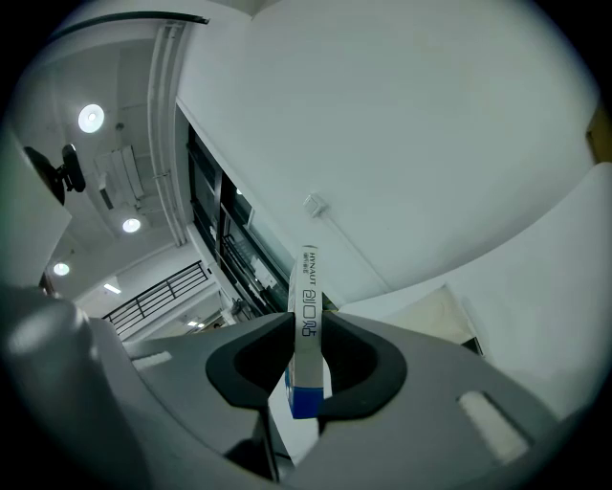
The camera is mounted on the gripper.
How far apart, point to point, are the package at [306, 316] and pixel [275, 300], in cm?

231.7

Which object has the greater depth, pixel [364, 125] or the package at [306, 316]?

pixel [364, 125]

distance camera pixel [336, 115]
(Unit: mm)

418

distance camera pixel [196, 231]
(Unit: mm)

3781

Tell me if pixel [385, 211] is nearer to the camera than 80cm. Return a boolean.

true

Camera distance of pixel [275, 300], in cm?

218.4

